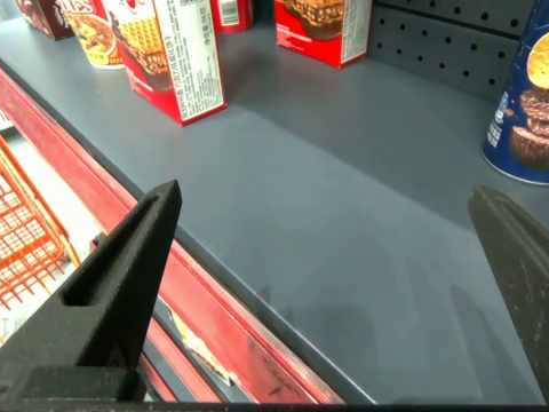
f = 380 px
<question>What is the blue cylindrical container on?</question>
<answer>It is on the dark grey shelf.</answer>
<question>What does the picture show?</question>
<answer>It shows an open black gripper over a grey store-style shelf holding a few packaged snacks.</answer>
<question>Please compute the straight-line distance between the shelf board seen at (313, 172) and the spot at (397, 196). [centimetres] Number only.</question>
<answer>6.2</answer>
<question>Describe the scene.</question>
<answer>A black two-fingered gripper is held open over a mostly empty dark grey shelf with a red front edge. Red snack boxes and a cup-shaped package stand toward the back, and a blue cylindrical container is at the right. An orange wire basket or cart is partly visible at the lower left.</answer>
